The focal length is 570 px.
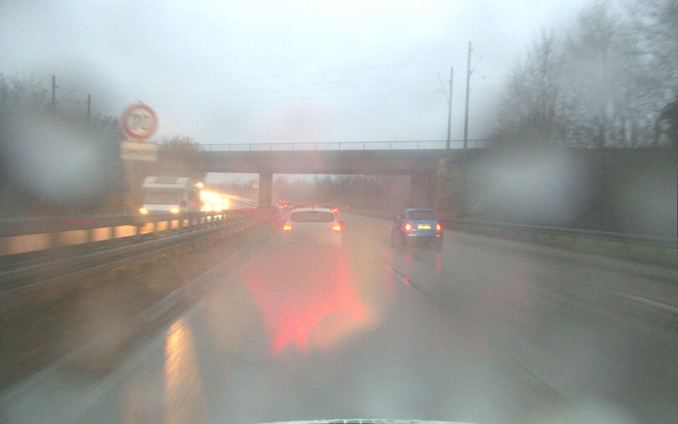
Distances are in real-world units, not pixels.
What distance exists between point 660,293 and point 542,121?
78.1 ft

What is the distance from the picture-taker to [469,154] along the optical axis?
4718 centimetres

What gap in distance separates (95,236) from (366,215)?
22.7 feet

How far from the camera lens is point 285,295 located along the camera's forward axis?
1432cm

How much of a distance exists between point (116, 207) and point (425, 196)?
40.4 feet

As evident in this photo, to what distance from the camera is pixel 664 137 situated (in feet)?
77.6

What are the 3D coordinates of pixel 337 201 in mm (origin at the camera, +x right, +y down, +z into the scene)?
(-184, -169, 14530)

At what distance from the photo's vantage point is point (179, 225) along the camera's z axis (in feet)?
40.5

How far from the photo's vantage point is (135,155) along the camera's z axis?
11933 mm

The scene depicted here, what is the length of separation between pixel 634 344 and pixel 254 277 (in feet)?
25.9

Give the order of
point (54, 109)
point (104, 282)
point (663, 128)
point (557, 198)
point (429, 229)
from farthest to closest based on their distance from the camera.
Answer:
1. point (557, 198)
2. point (663, 128)
3. point (429, 229)
4. point (54, 109)
5. point (104, 282)

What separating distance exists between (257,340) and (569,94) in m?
27.2

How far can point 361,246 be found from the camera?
14.5 meters

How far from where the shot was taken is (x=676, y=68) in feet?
81.7

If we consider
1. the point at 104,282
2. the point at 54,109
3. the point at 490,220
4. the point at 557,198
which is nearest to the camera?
the point at 104,282

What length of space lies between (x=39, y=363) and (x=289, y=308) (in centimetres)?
934

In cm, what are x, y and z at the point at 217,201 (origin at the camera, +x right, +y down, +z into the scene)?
(-276, -14, 1243)

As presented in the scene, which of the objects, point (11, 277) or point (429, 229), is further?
point (429, 229)

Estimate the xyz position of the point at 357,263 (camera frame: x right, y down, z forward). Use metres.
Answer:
(0.33, 1.33, 14.58)

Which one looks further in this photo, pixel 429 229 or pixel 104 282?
pixel 429 229

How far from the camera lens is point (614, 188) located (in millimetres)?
27381

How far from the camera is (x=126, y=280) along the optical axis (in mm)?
10361

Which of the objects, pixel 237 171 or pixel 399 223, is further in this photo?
pixel 399 223
